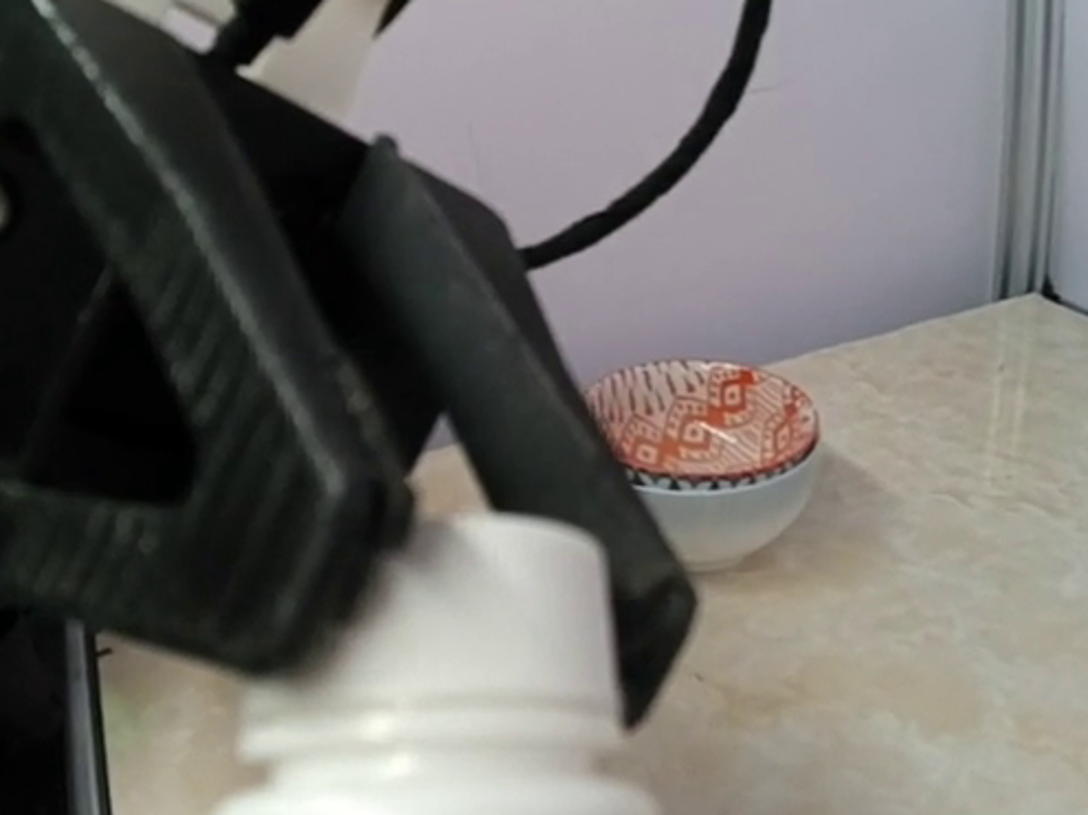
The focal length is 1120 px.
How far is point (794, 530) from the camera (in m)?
0.561
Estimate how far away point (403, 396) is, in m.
0.140
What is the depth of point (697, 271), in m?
0.763
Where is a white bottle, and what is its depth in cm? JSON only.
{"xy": [434, 754], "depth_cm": 6.5}
